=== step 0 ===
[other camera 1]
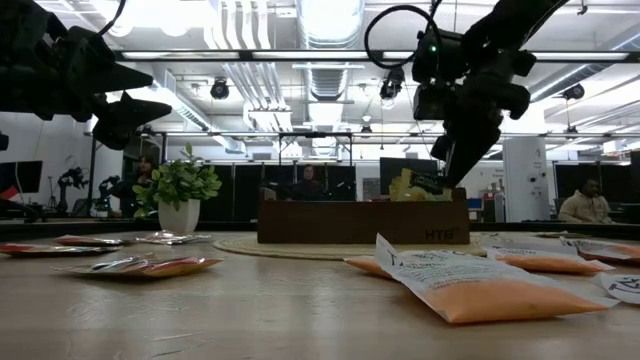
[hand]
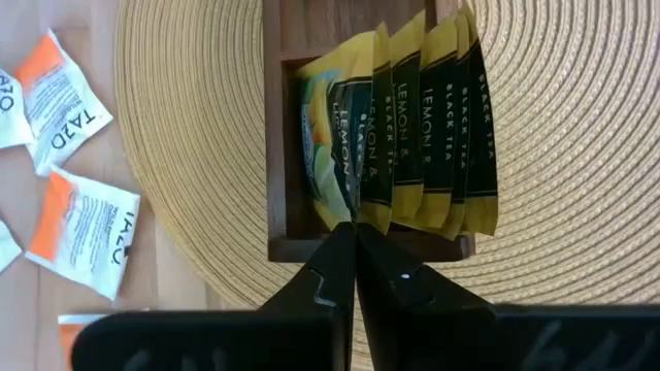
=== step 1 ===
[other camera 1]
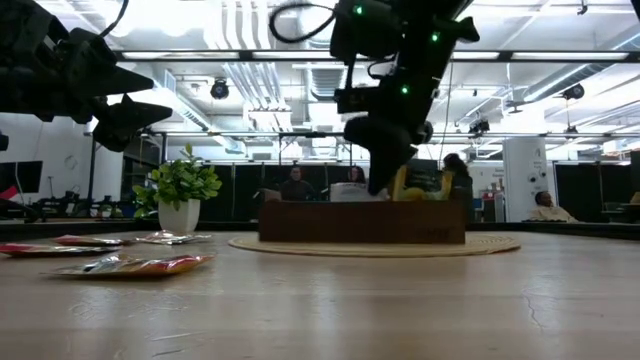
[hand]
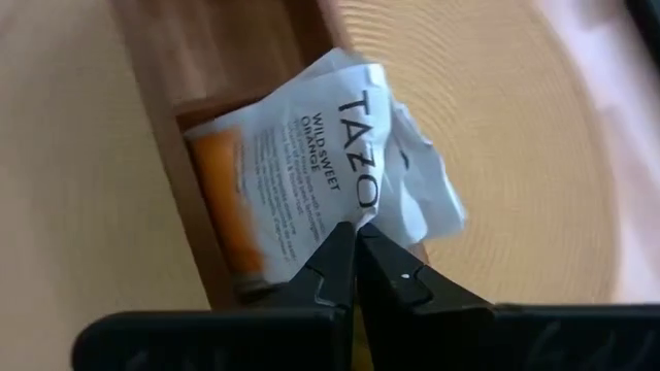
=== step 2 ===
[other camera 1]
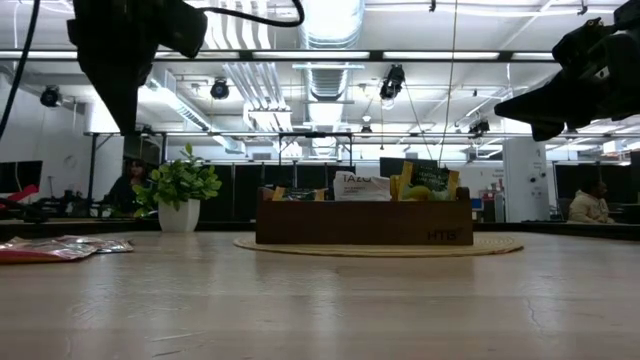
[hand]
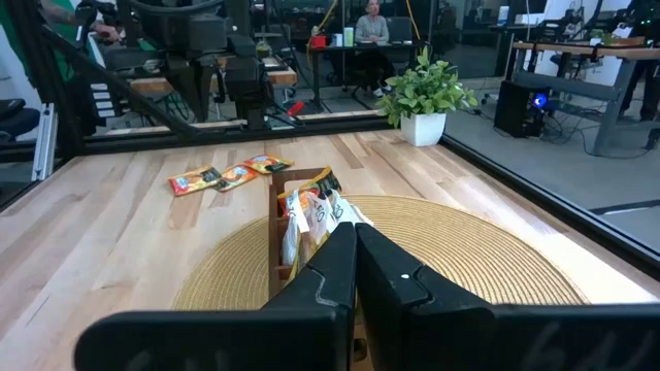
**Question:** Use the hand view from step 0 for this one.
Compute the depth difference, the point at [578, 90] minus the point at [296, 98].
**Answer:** roughly 1.1 inches

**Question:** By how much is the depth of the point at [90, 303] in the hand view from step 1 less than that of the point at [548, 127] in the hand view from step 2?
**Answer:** 119.6 inches

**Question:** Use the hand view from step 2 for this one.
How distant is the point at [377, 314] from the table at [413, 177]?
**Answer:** roughly 18.9 inches

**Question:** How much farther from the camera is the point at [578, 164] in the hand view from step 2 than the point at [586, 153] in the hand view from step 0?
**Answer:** 91.3 inches

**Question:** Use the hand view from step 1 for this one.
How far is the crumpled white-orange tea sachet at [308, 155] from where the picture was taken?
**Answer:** roughly 4.6 inches

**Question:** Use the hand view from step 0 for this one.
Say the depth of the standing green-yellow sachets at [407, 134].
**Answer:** roughly 4.5 inches

